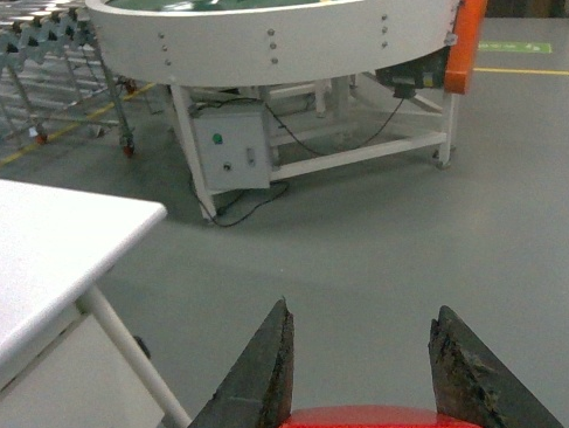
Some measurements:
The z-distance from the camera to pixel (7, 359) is 0.5 m.
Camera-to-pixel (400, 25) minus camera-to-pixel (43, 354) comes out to 0.9 m.
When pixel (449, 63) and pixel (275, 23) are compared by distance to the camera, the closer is pixel (275, 23).
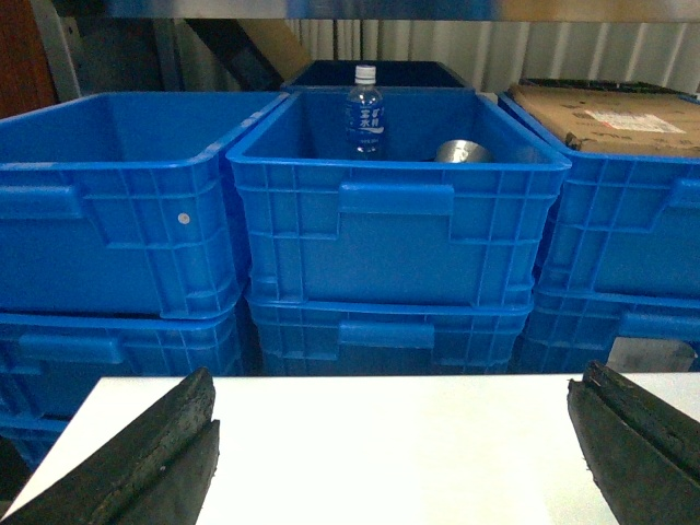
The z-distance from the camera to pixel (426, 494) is 0.3 m.
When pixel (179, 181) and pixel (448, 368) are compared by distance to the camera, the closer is pixel (179, 181).
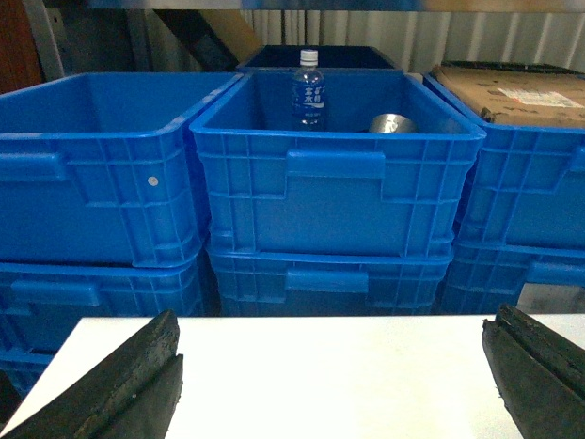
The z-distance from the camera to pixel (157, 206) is 0.4 m.
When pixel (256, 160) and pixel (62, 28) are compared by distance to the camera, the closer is pixel (256, 160).
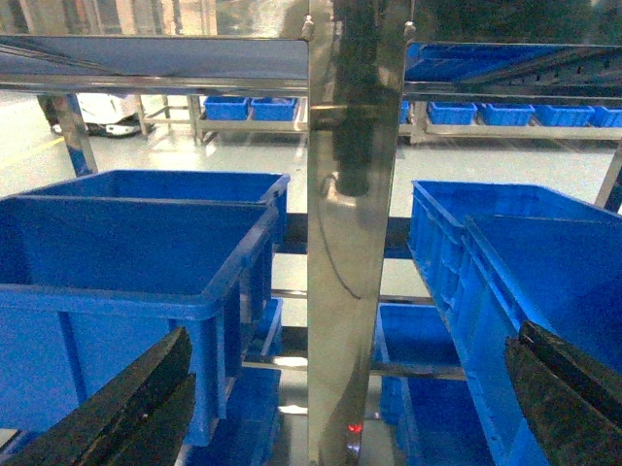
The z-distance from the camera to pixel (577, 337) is 0.6 m.
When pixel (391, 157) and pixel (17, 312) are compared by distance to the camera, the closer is pixel (391, 157).
